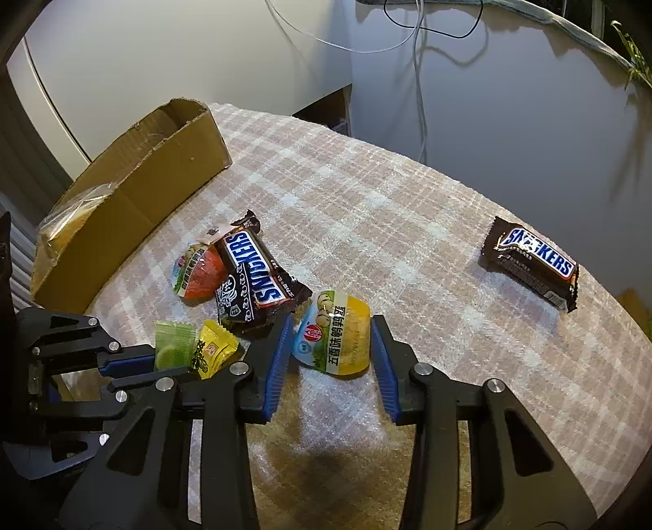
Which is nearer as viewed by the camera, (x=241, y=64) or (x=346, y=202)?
(x=346, y=202)

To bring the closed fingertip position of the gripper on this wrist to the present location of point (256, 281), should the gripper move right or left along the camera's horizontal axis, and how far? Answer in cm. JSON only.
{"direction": "left", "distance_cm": 3.8}

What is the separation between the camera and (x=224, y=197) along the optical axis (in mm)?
202

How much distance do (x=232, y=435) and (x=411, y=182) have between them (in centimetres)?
18.9

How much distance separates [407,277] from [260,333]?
0.302 feet

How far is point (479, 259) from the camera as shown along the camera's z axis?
14.0 cm

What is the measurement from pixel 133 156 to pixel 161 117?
2.67 inches

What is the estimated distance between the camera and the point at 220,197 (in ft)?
0.665

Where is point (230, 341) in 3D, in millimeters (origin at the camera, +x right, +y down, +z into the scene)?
(-55, 48, 130)

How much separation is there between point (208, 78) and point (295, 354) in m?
0.463

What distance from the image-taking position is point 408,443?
0.096 metres

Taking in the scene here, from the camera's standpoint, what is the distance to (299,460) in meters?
0.099

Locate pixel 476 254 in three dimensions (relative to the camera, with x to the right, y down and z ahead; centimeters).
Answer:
(9.7, -0.2, 14.2)

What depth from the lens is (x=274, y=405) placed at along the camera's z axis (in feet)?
0.237

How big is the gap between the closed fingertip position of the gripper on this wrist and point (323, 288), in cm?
2.6

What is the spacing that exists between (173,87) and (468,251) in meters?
0.469

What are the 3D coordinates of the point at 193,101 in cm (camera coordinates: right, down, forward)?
(-14.3, -16.7, 20.3)

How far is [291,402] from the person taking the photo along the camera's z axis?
11.6cm

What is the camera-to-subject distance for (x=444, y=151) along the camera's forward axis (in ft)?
1.827

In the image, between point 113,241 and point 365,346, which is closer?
point 365,346

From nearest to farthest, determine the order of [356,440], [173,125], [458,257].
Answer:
[356,440] < [458,257] < [173,125]

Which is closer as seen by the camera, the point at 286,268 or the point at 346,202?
the point at 286,268

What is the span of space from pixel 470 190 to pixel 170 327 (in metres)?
0.225

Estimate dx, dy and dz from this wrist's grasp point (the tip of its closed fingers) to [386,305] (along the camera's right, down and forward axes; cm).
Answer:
(3.2, -1.0, 0.7)

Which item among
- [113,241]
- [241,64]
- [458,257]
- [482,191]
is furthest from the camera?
[482,191]

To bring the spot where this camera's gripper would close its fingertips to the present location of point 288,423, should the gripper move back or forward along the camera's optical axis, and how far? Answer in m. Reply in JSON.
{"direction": "back", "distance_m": 0.019}

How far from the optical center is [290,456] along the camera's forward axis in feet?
0.329
